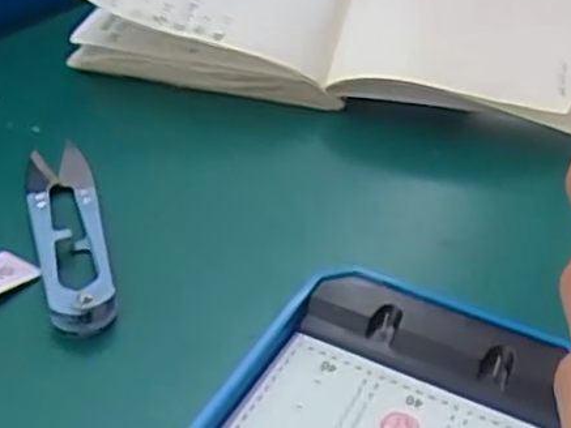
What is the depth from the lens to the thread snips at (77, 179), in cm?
27.8
